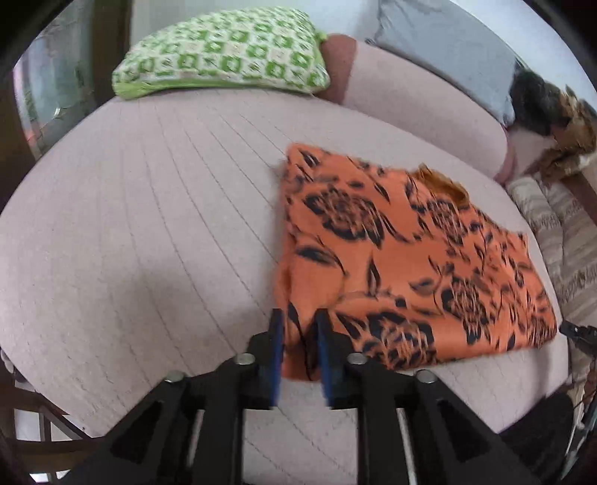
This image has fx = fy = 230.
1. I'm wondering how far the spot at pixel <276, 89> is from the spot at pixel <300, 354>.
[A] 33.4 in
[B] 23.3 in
B
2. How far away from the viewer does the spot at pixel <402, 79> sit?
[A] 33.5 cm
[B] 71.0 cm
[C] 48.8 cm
C
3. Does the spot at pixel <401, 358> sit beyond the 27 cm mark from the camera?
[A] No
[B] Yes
A
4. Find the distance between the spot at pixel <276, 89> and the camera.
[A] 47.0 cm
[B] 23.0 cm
A
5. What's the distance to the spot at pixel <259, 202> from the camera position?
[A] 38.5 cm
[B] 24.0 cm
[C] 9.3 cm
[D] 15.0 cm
B
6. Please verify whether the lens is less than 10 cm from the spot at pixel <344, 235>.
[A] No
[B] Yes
A
